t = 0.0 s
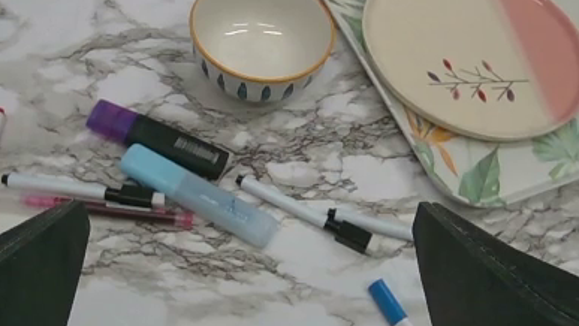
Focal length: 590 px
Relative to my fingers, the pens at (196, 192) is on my left.
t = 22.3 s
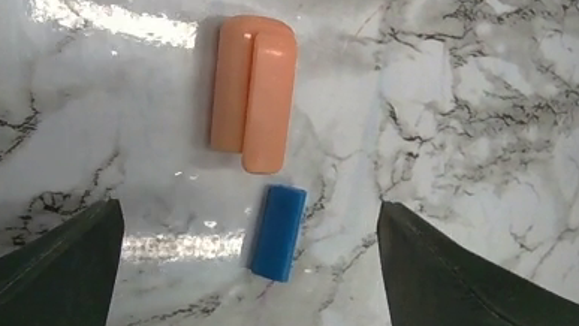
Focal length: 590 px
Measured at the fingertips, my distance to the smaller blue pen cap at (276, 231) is 42 mm.
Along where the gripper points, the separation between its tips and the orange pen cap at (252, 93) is 35 mm.
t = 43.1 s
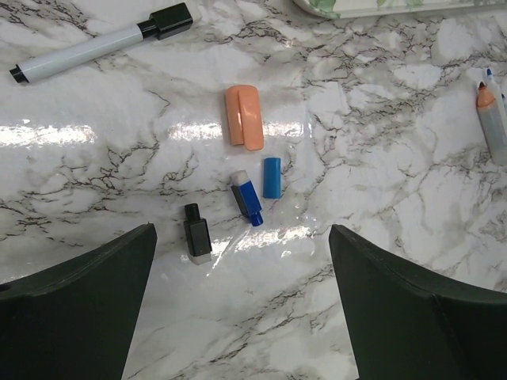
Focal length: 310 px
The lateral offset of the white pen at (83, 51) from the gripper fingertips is 91 mm to the left.
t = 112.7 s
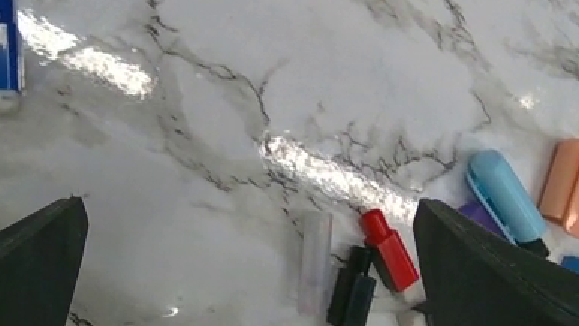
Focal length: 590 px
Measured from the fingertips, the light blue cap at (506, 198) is 145 mm away.
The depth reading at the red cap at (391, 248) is 239 mm.
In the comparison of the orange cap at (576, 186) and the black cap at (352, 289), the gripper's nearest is the black cap.
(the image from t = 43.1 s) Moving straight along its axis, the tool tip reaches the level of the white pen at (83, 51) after 92 mm.
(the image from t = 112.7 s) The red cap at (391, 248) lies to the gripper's right.
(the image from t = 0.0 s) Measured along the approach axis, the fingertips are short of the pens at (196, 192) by 151 mm.
